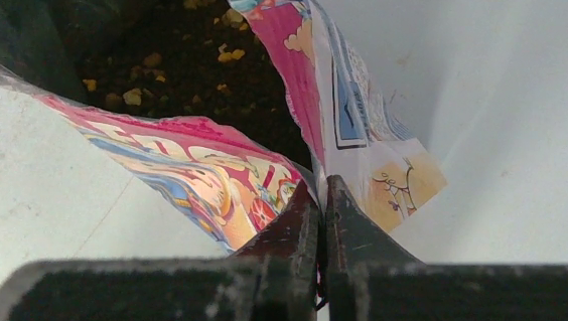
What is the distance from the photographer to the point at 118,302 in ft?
0.114

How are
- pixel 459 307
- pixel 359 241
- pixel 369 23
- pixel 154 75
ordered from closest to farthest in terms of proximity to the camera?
pixel 459 307 < pixel 359 241 < pixel 154 75 < pixel 369 23

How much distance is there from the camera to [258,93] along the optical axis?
0.382 m

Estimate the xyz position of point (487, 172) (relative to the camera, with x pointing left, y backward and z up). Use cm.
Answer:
(-21.2, -43.4, -1.3)

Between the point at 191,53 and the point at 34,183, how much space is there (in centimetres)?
19.7

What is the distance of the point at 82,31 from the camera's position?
1.151ft

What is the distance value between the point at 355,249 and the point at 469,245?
15.03 inches

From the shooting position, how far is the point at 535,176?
43.2 cm

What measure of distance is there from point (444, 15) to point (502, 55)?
7.9 cm

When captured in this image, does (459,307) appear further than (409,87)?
No

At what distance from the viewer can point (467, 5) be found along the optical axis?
0.473 m

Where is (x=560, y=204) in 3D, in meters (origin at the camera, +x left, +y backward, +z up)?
(-0.287, -0.427, -0.046)

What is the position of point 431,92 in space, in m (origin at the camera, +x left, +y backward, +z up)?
(-0.159, -0.451, 0.074)

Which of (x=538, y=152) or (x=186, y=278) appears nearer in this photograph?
(x=186, y=278)

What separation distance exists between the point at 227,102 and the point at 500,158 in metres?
0.285

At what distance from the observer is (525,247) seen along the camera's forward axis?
1.375ft

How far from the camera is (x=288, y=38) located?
15.2 cm

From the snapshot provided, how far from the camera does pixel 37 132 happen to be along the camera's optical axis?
44.4 centimetres

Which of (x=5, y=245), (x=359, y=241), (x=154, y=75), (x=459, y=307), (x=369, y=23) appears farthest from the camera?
(x=369, y=23)

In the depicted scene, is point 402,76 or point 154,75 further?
point 402,76

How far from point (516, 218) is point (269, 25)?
1.244 ft

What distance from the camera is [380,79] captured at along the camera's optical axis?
0.454m

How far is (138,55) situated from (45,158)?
0.141 m
